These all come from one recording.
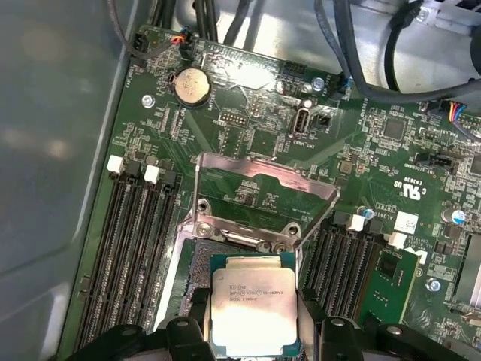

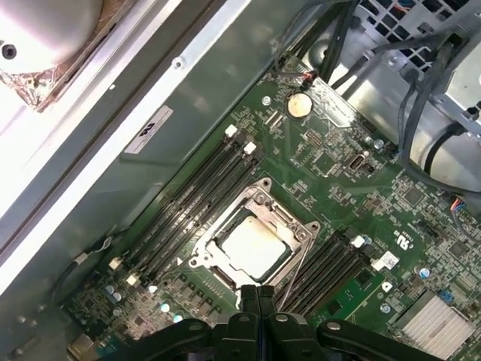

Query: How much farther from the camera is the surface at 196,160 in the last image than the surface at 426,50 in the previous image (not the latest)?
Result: 2.7 inches
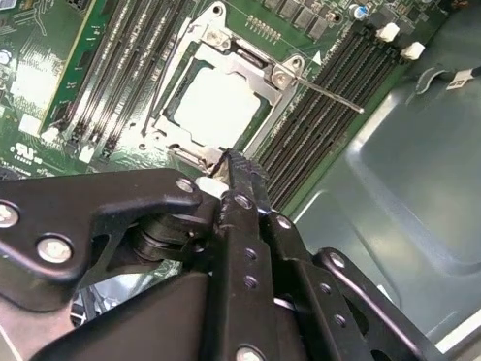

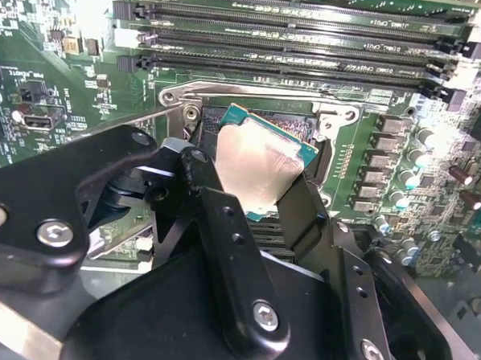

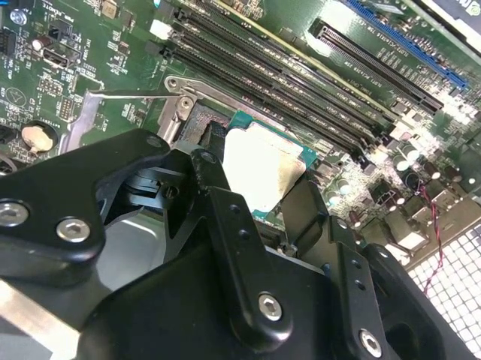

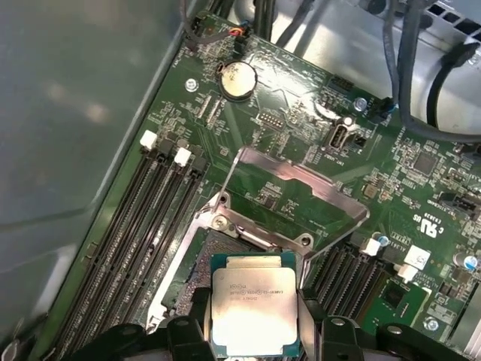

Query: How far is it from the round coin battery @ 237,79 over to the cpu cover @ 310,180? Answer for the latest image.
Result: 2.8 inches
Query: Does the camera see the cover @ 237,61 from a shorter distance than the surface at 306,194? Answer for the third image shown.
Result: yep
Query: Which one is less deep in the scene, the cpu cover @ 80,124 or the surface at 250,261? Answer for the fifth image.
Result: the surface at 250,261
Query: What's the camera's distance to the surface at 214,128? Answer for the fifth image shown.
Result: 5.4 inches
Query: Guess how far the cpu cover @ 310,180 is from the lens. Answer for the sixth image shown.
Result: 7.0 inches
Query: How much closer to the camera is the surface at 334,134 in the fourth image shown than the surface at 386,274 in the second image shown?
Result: 3.4 inches
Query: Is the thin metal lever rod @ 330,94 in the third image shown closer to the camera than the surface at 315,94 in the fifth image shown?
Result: nope
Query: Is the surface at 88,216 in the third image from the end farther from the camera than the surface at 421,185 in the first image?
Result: nope
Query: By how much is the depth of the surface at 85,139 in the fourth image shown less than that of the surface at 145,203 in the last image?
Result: 3.4 inches
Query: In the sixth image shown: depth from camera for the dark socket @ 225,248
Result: 6.9 inches
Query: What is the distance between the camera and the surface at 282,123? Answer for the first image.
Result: 7.0 inches
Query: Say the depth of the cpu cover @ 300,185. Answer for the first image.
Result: 4.9 inches
